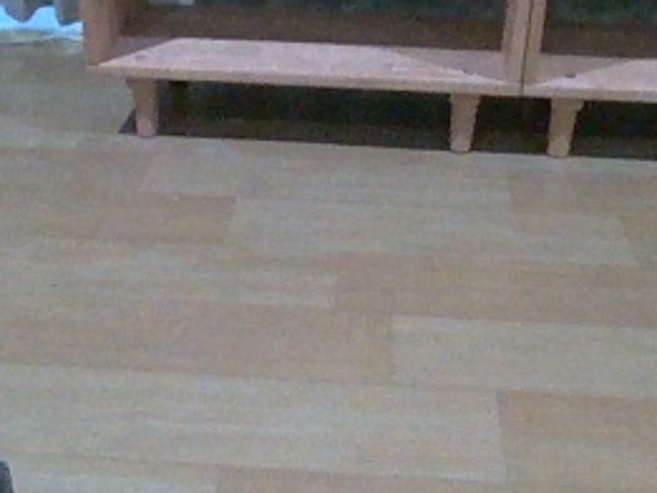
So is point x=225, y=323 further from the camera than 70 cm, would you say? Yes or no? yes
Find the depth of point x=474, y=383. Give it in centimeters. 95.7 cm
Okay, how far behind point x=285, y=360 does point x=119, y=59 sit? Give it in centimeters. 46.5 cm
